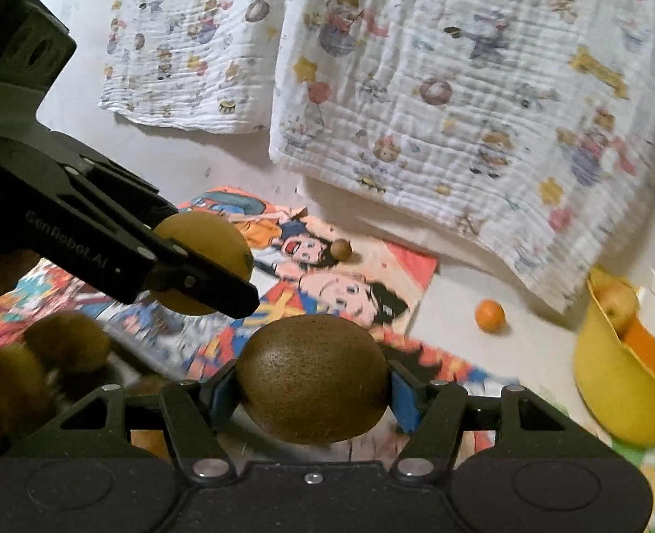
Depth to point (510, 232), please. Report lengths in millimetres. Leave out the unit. 347
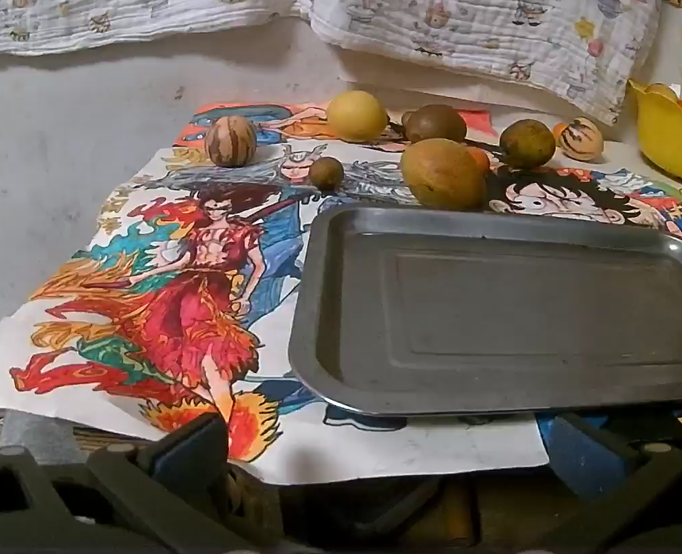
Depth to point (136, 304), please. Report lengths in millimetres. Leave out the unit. 267
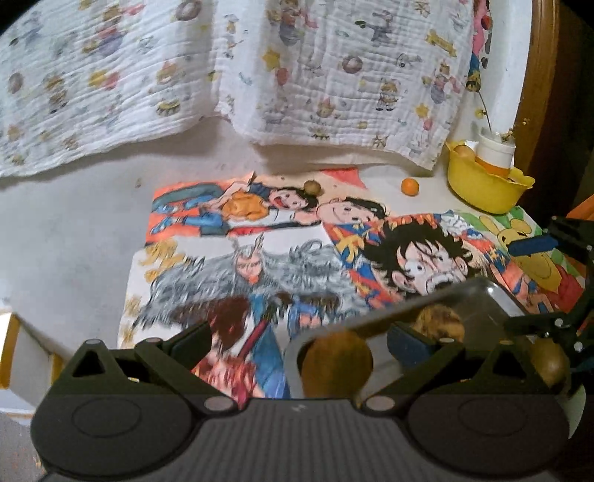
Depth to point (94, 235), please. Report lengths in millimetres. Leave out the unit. 422
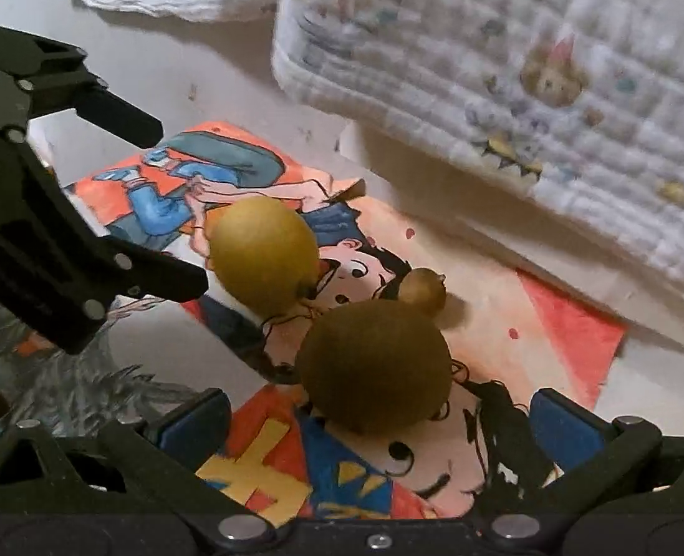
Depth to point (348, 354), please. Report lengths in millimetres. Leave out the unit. 185
